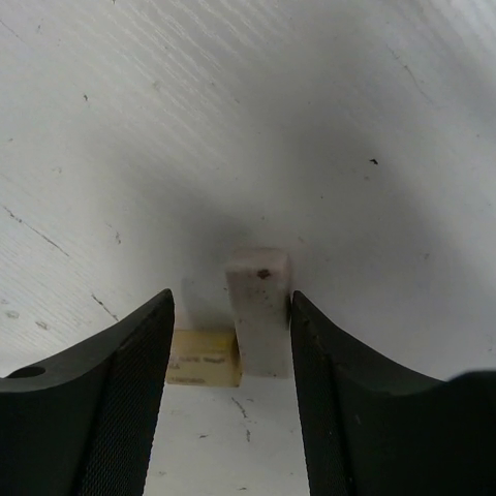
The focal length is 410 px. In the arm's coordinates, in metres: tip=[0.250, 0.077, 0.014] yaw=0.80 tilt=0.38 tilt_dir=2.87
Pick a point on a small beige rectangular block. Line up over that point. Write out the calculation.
Small beige rectangular block: pixel (258, 305)
Going straight down, the gripper lands at: (231, 299)
Error right in the picture: about 0.011 m
Error up in the picture: about 0.002 m
Picture right, in the arm's axes = (cos(yaw), sin(yaw)) = (cos(0.80), sin(0.80)) = (0.697, 0.717)
Picture up, in the arm's axes = (-sin(yaw), cos(yaw)) = (-0.717, 0.697)
Move = error right * picture right + error up * picture up = 0.011 * (0.697, 0.717) + 0.002 * (-0.717, 0.697) = (0.006, 0.009) m
New position = tip + move = (0.250, 0.077) + (0.006, 0.009) = (0.256, 0.086) m
Distance to move = sqrt(0.006^2 + 0.009^2) = 0.011 m
Lined up before moving (within 0.02 m)? 0.011 < 0.02, so yes
